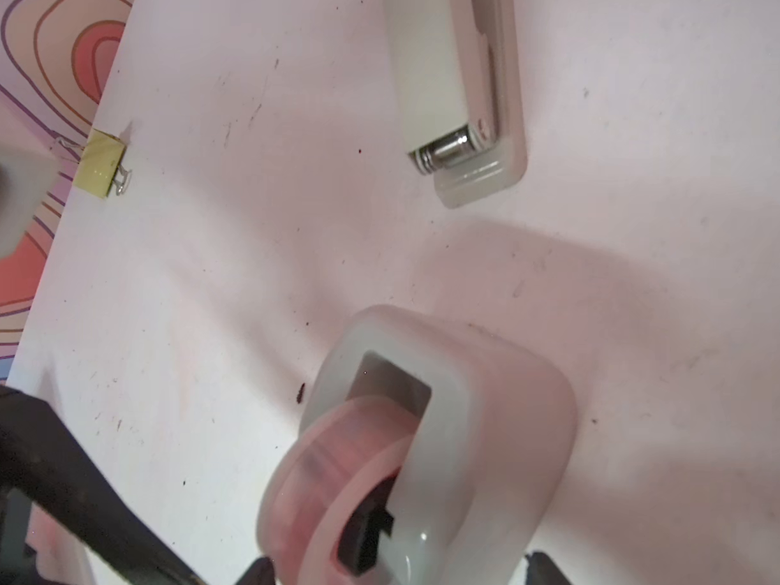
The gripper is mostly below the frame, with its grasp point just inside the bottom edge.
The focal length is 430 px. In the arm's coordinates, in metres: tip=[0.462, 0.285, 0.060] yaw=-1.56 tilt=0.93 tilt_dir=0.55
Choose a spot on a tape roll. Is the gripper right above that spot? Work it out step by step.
Tape roll: pixel (350, 450)
Where the gripper would land: (420, 575)
Error right in the picture ≈ -0.014 m
Error up in the picture ≈ 0.026 m
Picture right, in the arm's axes = (cos(yaw), sin(yaw)) = (cos(-1.56), sin(-1.56)) = (0.011, -1.000)
Picture up, in the arm's axes = (-sin(yaw), cos(yaw)) = (1.000, 0.011)
Move = error right × picture right + error up × picture up = -0.014 × (0.011, -1.000) + 0.026 × (1.000, 0.011) = (0.026, 0.014) m
New position = tip + move = (0.462, 0.285) + (0.026, 0.014) = (0.488, 0.299) m
Distance to move = √(0.026² + 0.014²) = 0.030 m
Lined up (within 0.02 m)? 0.030 ≥ 0.02, so no
